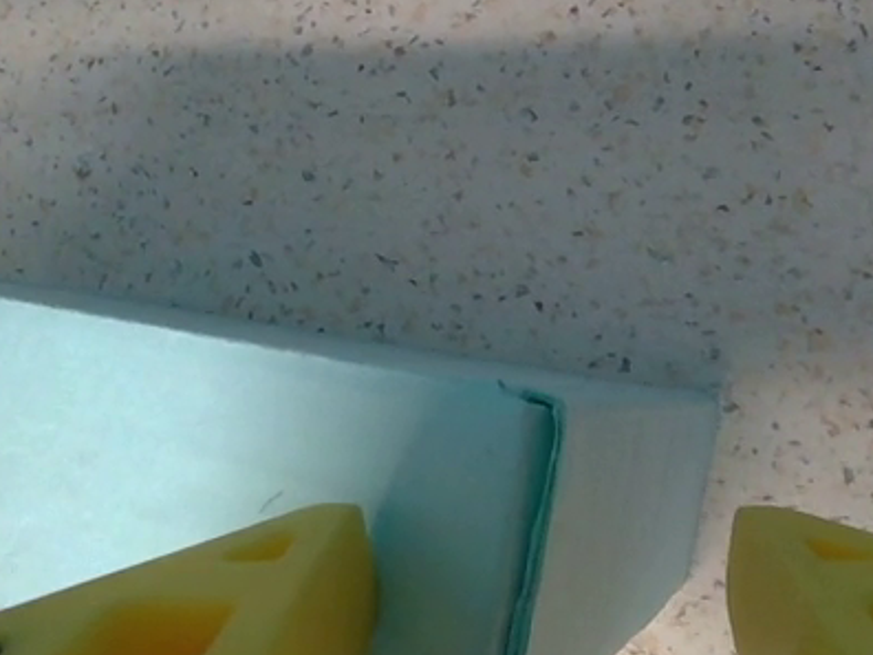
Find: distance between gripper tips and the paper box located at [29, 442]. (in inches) Looks like 3.1 inches.
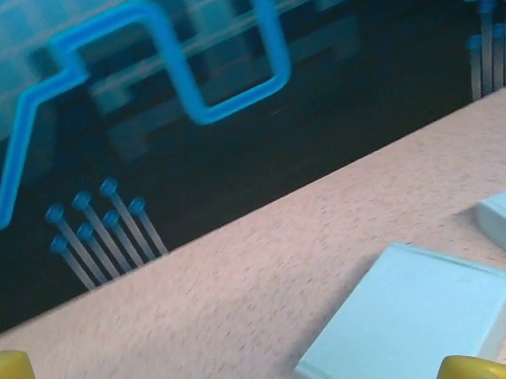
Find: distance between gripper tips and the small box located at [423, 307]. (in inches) Looks like 10.5 inches.
